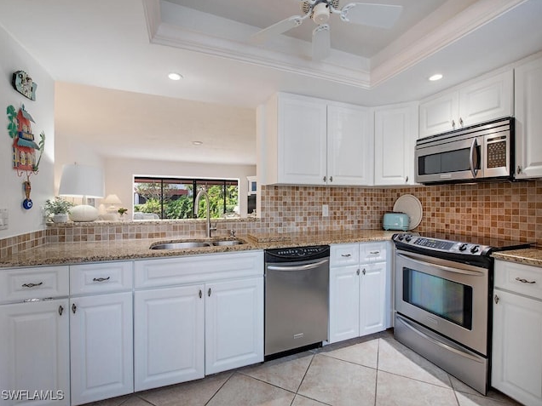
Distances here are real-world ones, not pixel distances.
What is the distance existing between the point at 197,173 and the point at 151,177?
52.3 inches

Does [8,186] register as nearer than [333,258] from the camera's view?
Yes

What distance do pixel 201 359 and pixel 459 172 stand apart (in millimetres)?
2330

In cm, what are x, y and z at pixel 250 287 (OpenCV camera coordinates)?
(-14, 60, 188)

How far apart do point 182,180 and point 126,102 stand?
516cm

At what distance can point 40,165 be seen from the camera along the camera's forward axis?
1.90 metres

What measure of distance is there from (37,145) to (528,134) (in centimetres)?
330

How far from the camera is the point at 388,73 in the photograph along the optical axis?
80.4 inches

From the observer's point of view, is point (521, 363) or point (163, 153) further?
point (163, 153)

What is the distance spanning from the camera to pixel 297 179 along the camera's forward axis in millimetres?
2320

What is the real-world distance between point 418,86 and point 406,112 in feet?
1.23

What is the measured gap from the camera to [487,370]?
1.64 metres

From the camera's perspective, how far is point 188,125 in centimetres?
411

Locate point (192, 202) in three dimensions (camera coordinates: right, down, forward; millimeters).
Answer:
(-2493, -25, 8313)

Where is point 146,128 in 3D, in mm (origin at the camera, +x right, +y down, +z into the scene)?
(-2022, -1214, 4256)

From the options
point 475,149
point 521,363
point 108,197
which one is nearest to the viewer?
point 521,363

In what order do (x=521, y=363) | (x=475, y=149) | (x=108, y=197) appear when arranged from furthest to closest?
(x=108, y=197)
(x=475, y=149)
(x=521, y=363)

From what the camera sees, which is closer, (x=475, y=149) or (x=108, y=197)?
(x=475, y=149)

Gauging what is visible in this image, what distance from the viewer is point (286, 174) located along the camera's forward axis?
2.28 m

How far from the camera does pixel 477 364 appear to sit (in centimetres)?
168

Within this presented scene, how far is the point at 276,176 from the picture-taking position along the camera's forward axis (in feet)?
7.43

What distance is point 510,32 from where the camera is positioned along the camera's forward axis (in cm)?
147

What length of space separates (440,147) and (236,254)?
6.18 ft
